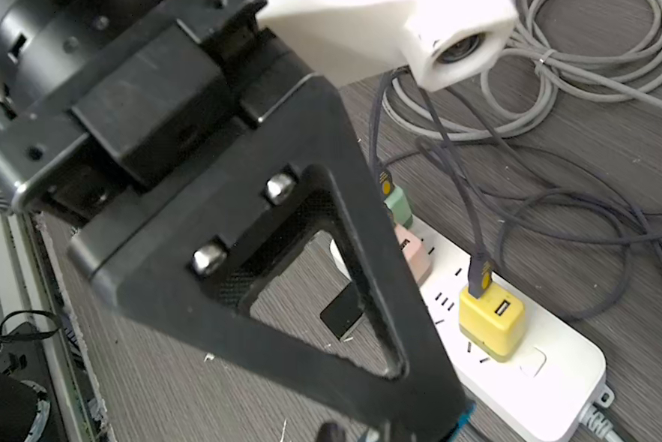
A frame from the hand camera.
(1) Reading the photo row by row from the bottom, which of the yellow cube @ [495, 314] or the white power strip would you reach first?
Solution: The white power strip.
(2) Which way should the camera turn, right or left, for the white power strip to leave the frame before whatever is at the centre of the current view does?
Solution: Left.
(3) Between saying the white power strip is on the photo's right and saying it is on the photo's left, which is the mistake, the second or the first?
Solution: The second.
